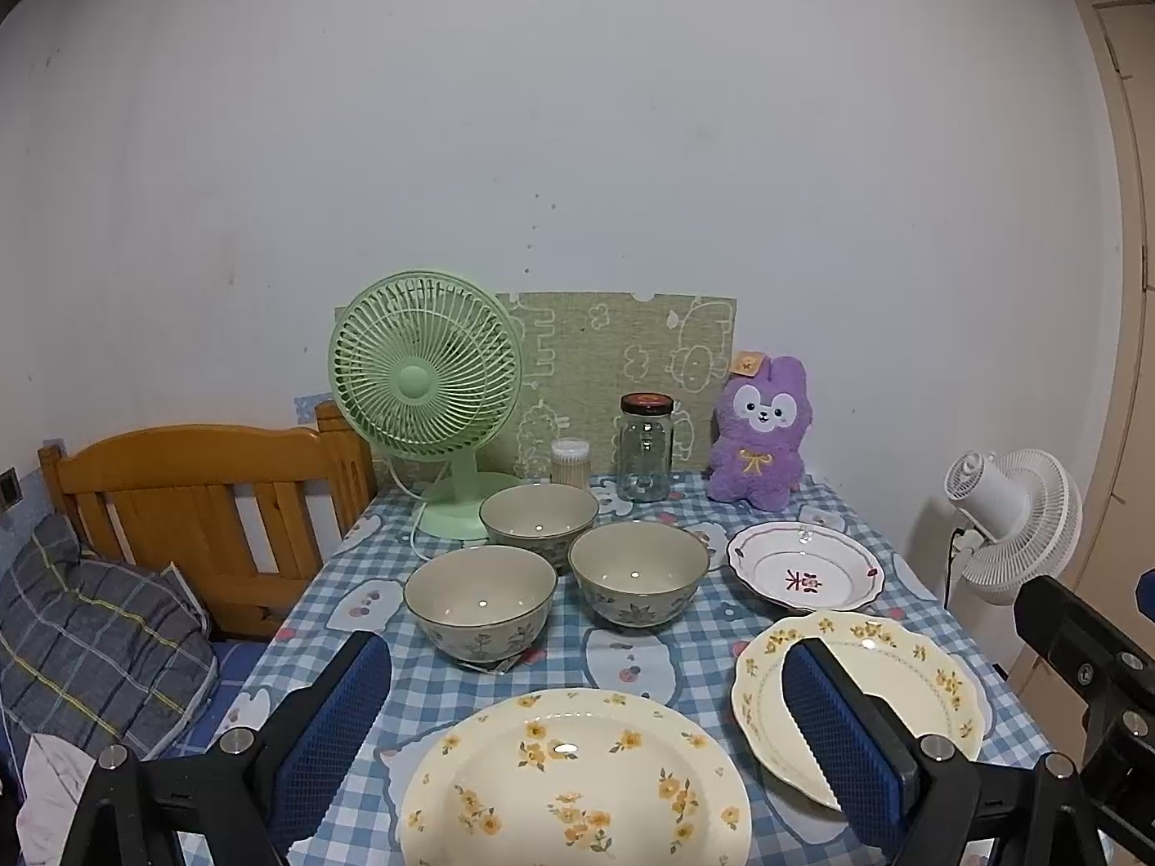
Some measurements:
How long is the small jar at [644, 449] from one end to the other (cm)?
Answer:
About 15.1 centimetres.
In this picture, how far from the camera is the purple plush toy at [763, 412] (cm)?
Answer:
About 65.5 centimetres.
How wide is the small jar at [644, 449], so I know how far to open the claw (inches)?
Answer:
About 2.9 inches.
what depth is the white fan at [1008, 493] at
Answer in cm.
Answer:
About 60.9 centimetres.
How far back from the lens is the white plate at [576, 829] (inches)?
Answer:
About 10.4 inches.
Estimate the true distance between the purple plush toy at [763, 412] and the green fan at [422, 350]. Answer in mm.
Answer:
About 449 millimetres.
